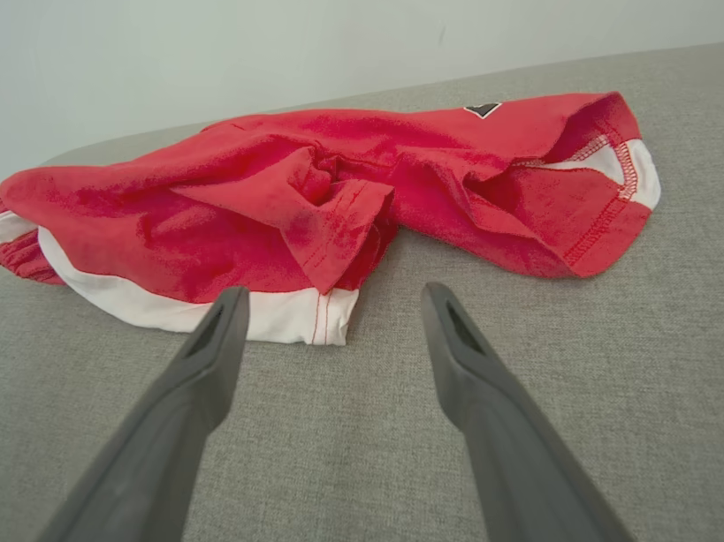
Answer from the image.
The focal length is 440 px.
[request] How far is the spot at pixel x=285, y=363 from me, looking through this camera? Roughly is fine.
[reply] Close to 20 centimeters.
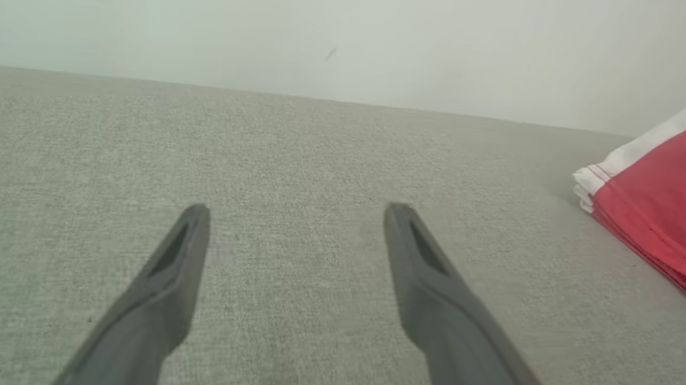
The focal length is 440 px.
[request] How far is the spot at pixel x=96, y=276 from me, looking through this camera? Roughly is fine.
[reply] Close to 16 centimeters.
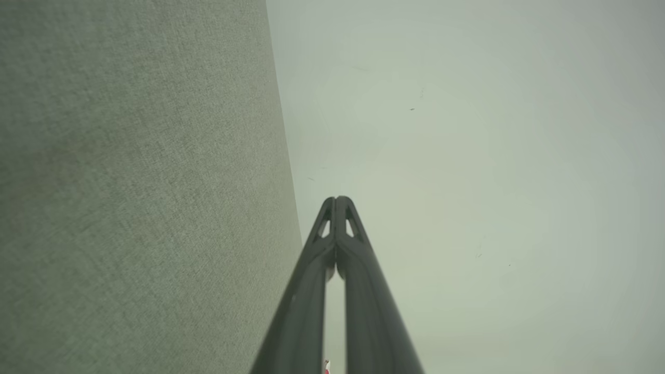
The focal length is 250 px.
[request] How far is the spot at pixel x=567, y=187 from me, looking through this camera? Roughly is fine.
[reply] Close to 54 centimeters.
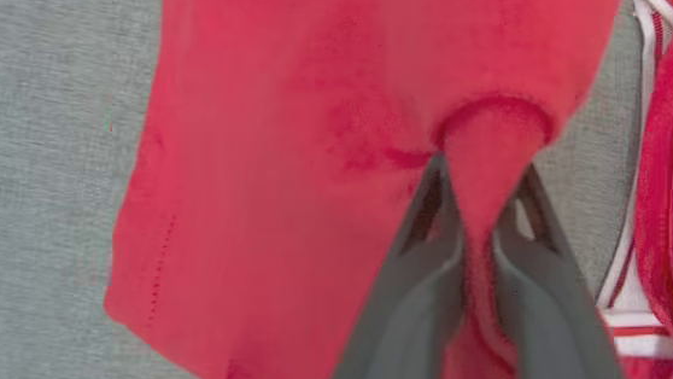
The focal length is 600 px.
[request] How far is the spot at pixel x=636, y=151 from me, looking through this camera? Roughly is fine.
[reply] Close to 20 centimeters.
